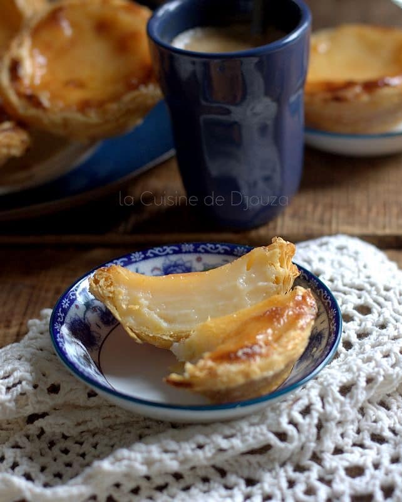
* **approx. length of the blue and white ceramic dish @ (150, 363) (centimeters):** 10.8
